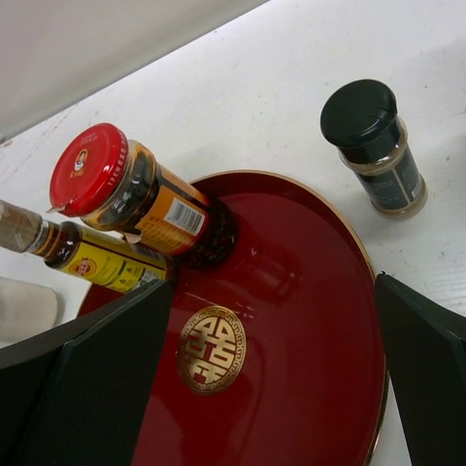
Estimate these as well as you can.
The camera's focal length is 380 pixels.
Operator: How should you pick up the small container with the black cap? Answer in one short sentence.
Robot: Grip it gently around its body rather than by the cap, and keep it upright.
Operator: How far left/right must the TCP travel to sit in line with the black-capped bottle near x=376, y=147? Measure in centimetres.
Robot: right 5.4 centimetres
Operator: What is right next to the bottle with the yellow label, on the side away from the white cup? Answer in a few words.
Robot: The jar with the red lid
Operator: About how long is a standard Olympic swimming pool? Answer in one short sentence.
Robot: A standard Olympic swimming pool is 50 metres long.
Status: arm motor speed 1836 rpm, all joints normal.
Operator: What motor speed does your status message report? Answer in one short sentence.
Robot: The arm motor speed is 1836 rpm.
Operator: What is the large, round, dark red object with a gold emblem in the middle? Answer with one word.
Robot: Tray
